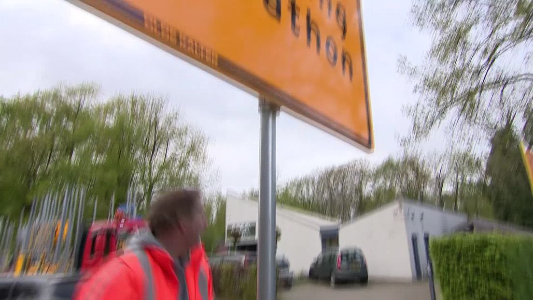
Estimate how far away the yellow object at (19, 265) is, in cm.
566.0
